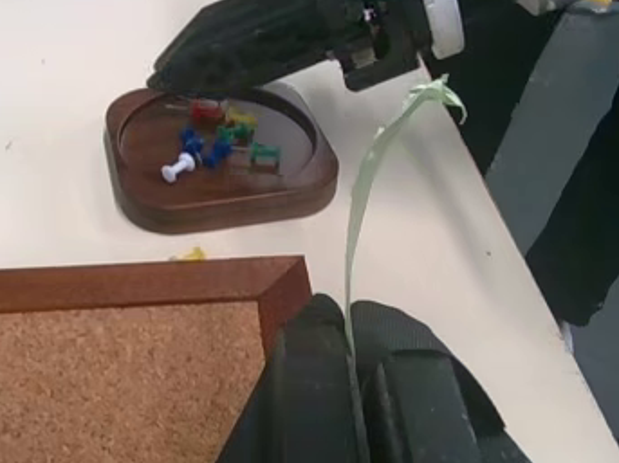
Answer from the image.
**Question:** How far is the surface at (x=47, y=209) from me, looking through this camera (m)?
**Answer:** Estimated at 0.269 metres.

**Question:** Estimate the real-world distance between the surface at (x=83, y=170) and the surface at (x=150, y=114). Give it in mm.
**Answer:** Around 37 millimetres, point to point.

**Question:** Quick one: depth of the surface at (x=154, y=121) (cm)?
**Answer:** Its depth is about 29.6 centimetres.

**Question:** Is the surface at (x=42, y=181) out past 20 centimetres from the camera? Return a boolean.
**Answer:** True

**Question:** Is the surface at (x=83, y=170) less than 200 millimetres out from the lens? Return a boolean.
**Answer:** False

